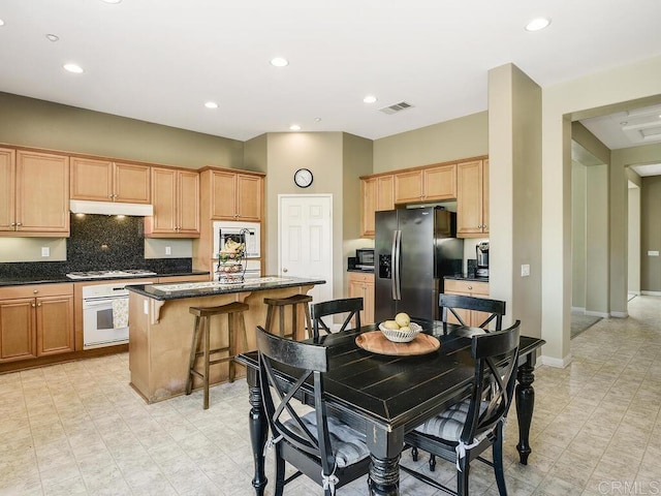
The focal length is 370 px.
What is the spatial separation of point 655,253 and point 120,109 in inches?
459

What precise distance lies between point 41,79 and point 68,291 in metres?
2.23

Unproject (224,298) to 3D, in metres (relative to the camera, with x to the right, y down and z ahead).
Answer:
(-0.98, 0.47, 3.49)

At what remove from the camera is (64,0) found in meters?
2.60

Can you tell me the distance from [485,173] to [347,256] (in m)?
2.27

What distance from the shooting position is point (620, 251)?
21.9ft

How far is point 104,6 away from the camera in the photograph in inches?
105

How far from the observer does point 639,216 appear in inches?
361

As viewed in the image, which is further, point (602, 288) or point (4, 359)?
point (602, 288)

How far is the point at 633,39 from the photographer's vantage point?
3.09 m

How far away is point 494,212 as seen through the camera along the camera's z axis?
3625mm

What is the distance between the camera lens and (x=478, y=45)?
10.6 feet

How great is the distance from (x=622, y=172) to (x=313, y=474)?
25.0 ft

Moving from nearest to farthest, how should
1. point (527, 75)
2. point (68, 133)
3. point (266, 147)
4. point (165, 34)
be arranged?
point (165, 34) < point (527, 75) < point (68, 133) < point (266, 147)

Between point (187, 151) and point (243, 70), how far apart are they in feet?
7.68

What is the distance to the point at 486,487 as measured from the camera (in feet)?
6.70

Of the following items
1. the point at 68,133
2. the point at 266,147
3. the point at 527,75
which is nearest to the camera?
the point at 527,75

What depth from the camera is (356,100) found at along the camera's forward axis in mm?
4488

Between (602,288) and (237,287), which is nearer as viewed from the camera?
(237,287)

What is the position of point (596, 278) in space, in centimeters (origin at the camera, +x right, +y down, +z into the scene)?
(476, 55, 671)

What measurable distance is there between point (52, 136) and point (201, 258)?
2.29 meters

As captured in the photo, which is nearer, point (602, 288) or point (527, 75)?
point (527, 75)

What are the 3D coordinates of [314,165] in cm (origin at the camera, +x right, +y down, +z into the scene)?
(-24, -125, 569)
